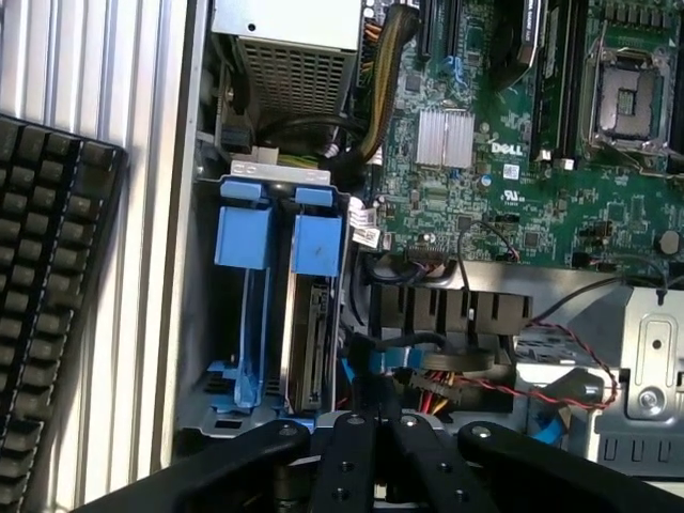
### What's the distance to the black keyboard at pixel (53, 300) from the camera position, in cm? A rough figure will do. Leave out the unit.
30

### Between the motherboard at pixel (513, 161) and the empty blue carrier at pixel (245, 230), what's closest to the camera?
empty blue carrier

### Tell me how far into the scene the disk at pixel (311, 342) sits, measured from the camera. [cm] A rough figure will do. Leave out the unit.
20

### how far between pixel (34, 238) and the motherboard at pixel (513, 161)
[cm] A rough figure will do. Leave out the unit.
37

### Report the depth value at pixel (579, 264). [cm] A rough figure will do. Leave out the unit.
34

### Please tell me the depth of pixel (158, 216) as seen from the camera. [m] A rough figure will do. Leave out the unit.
0.34

